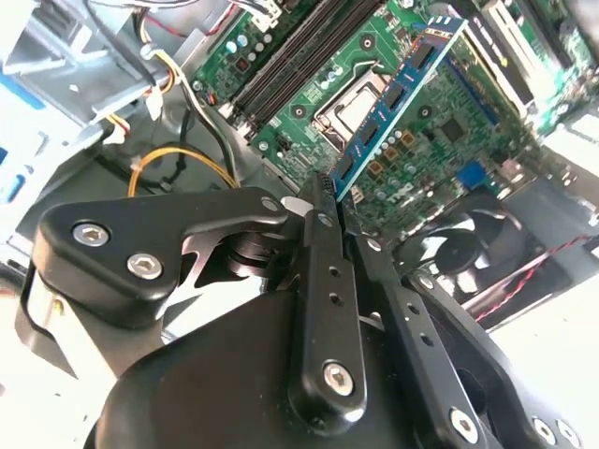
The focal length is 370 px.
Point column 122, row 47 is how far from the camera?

Close to 22.6 cm.

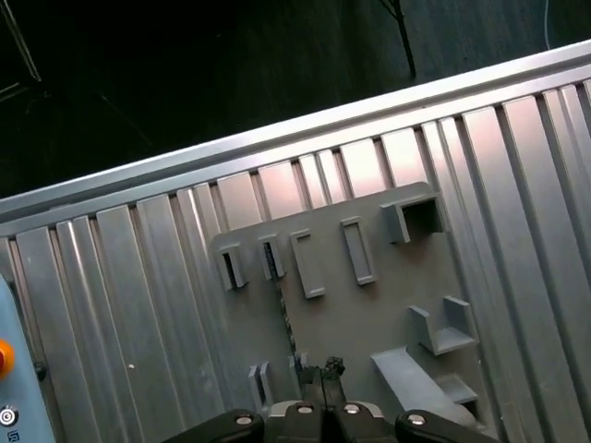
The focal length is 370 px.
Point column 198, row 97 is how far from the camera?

Close to 118.0 cm.

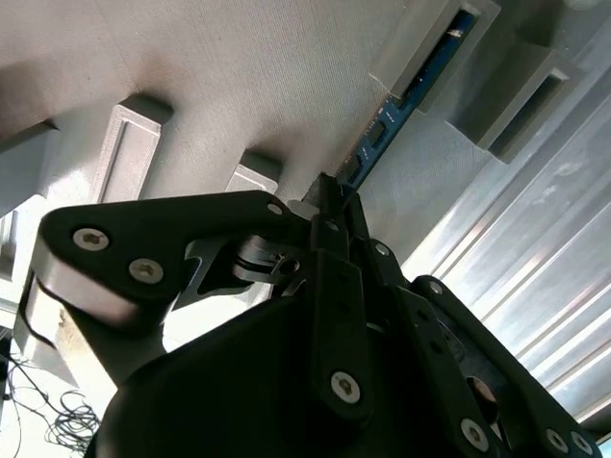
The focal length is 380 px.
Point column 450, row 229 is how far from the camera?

Close to 18.0 cm.

